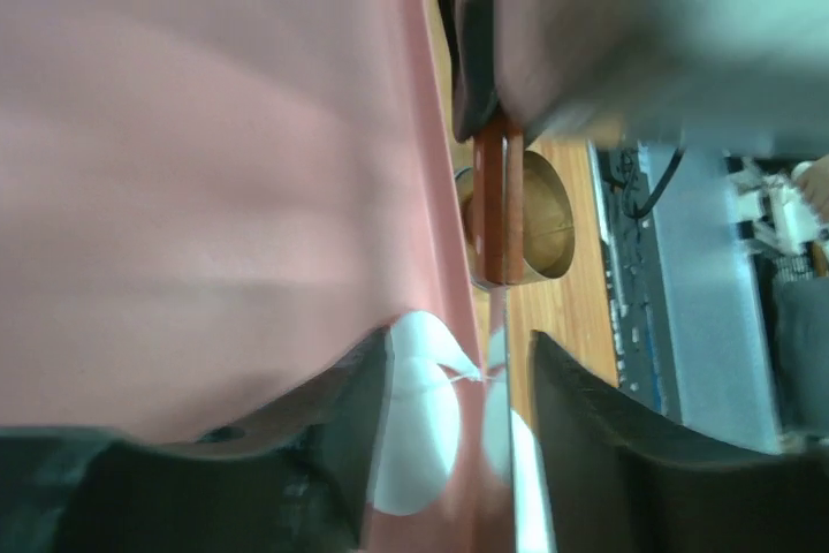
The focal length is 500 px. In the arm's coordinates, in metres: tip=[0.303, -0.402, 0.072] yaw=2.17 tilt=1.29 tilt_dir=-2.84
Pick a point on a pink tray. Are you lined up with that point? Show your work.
Pink tray: pixel (212, 210)
Going straight down, the gripper lands at: (347, 354)
Offset right in the picture ≈ -0.056 m
Offset up in the picture ≈ 0.040 m
Picture right, in the arm's axes = (cos(yaw), sin(yaw)) = (cos(2.17), sin(2.17)) = (-0.564, 0.826)
Picture up, in the arm's axes = (-sin(yaw), cos(yaw)) = (-0.826, -0.564)
Move = offset right × picture right + offset up × picture up = -0.056 × (-0.564, 0.826) + 0.040 × (-0.826, -0.564) = (-0.001, -0.069) m
Goal = tip + move = (0.303, -0.402) + (-0.001, -0.069) = (0.302, -0.471) m
Distance to move = √((-0.001)² + (-0.069)²) = 0.069 m
Lined up (within 0.02 m)? 0.069 ≥ 0.02, so no
